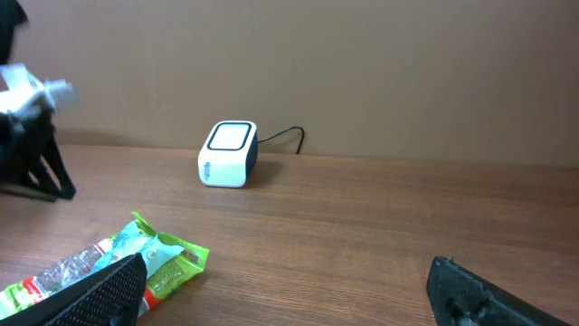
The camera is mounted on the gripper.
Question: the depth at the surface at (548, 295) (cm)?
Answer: 29.5 centimetres.

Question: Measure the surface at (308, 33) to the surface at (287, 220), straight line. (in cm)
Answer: 34.1 centimetres.

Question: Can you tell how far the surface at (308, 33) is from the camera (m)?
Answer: 0.539 metres.

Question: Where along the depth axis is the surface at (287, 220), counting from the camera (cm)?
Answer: 43.0 centimetres.

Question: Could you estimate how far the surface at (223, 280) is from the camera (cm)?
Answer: 33.3 centimetres.

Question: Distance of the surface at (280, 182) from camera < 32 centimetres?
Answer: Nope.

